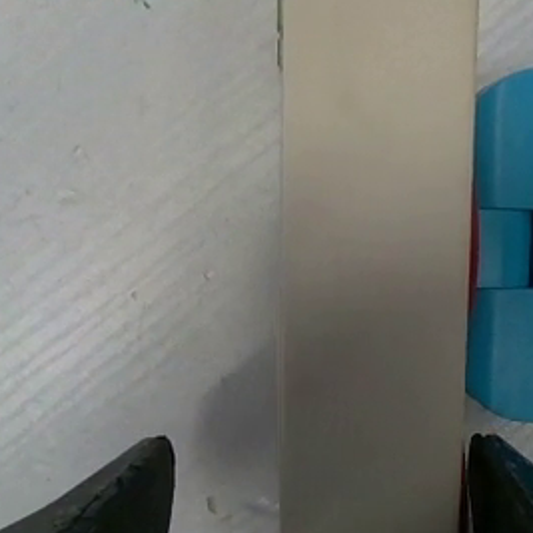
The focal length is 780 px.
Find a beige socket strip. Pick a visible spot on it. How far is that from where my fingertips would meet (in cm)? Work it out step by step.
Where the fingertips would meet: at (323, 444), depth ≈ 14.8 cm
Beige socket strip: at (378, 10), depth ≈ 11.0 cm
Forward = object depth - fingertip depth = 11.0 - 14.8 = -3.8 cm
Right of the fingertips ≈ 1.0 cm
Down from the fingertips ≈ -6.7 cm
Distance = √(forward² + right² + down²) = √((-3.8)² + 1.0² + (-6.7)²) = 7.8 cm
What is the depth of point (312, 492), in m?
0.12
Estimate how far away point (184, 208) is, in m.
0.16
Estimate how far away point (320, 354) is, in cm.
11.6
